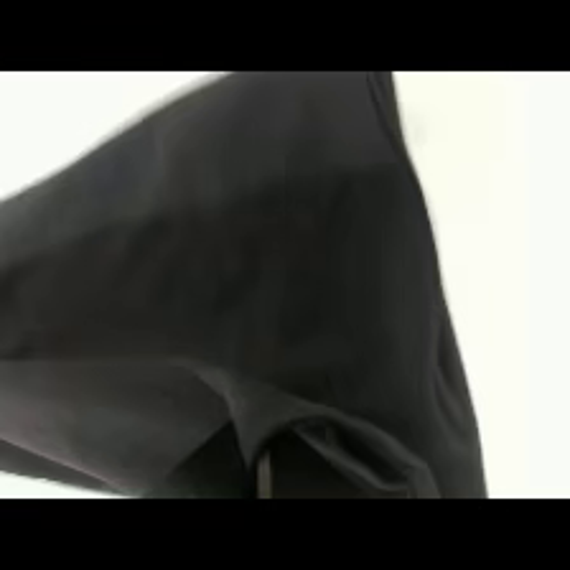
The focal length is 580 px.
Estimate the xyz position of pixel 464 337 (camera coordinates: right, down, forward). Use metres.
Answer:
(0.075, 0.007, 0.201)

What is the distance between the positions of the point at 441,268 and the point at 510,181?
0.115ft

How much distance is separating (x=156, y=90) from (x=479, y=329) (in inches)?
6.37

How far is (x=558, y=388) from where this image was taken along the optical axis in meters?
0.186

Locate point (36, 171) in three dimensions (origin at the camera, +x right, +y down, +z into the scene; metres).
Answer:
(-0.114, -0.078, 0.315)

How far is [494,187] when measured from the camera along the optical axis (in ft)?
0.588

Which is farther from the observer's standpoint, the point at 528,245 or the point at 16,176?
the point at 16,176

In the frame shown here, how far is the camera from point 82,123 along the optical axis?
0.284m

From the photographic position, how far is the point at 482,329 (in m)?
0.195

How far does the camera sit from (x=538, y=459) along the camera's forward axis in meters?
0.199

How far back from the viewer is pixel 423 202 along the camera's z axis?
193mm

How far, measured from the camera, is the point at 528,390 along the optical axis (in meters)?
0.192

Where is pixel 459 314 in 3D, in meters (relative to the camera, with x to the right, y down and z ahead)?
(0.072, -0.001, 0.199)

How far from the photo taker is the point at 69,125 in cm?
29.0

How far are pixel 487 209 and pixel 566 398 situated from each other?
0.213ft

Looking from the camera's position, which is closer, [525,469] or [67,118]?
[525,469]

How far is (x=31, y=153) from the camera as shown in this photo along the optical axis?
0.315m

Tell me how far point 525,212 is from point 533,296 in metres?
0.026

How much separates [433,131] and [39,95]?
0.675 ft

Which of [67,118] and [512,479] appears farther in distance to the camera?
[67,118]

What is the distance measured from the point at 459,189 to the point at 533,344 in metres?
0.055
